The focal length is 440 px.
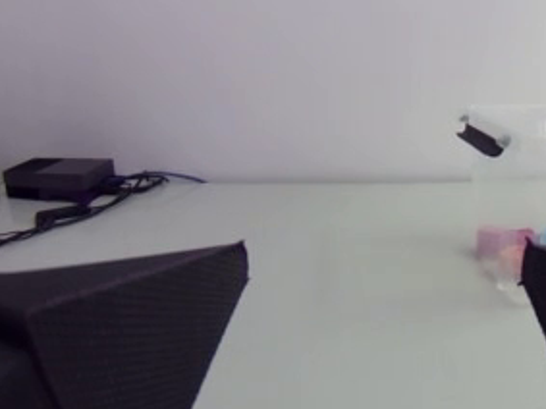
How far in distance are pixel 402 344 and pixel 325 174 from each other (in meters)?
0.490

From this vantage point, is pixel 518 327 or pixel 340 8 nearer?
pixel 518 327

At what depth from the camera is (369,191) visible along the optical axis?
746mm

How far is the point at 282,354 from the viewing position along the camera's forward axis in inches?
14.53

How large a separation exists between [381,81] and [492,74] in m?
0.204

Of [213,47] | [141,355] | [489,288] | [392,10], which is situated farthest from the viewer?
[213,47]

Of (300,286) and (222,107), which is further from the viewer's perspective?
(222,107)

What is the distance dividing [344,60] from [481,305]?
49.7 centimetres

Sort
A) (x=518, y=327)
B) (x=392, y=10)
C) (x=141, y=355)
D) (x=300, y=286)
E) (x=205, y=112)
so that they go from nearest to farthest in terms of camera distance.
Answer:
(x=141, y=355)
(x=518, y=327)
(x=300, y=286)
(x=392, y=10)
(x=205, y=112)

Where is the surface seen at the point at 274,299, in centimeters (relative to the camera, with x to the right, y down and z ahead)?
(-0.1, 10.0, 45.4)

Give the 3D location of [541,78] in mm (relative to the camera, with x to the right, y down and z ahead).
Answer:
(477, -222, 654)

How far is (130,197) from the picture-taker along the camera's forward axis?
808mm

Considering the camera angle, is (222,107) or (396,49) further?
(222,107)

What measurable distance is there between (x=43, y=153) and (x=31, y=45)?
0.250m

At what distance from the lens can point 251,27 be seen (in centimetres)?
74.2

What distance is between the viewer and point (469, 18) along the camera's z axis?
0.648m

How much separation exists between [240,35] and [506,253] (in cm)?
59.0

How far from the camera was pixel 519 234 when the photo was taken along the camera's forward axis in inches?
13.98

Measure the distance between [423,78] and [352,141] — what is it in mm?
174

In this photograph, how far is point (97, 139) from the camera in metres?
0.902

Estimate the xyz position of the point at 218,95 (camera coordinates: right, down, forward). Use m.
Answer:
(-0.106, -0.200, 0.803)

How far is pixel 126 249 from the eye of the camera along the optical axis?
0.590 meters

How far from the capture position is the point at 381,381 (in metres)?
0.321
